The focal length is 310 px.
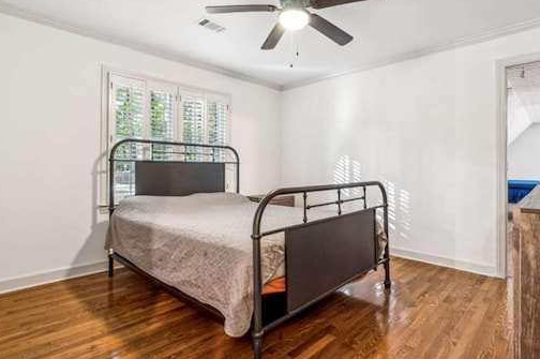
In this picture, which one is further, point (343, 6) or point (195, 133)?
point (195, 133)

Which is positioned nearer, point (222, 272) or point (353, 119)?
point (222, 272)

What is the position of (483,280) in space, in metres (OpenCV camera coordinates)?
(2.21, 1.03, 3.09)

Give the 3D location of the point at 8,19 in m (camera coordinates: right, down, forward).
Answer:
(-2.44, -1.50, 2.93)

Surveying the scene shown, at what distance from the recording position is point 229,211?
3273 millimetres

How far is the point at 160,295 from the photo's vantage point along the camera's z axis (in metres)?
2.91

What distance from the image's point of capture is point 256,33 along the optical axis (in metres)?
3.28

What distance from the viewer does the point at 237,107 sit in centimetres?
481

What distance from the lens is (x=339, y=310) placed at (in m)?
2.51

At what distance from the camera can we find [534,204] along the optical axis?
133 centimetres

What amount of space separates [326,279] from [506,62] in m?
2.98

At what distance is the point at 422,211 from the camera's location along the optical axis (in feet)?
12.3

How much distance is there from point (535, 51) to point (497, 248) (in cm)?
204

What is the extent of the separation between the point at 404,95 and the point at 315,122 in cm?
149

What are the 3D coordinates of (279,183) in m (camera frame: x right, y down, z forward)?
(0.17, 0.07, 5.53)

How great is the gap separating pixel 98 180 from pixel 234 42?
2.19 metres

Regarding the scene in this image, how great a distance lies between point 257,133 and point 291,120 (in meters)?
0.68

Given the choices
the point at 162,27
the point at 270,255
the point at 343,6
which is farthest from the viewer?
the point at 162,27

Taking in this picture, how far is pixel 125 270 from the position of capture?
11.9 feet

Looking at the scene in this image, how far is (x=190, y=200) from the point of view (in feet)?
11.6

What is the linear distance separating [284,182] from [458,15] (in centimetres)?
351

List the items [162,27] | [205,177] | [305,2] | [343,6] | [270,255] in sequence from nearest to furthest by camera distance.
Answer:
[270,255] < [305,2] < [343,6] < [162,27] < [205,177]

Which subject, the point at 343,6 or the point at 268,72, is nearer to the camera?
the point at 343,6
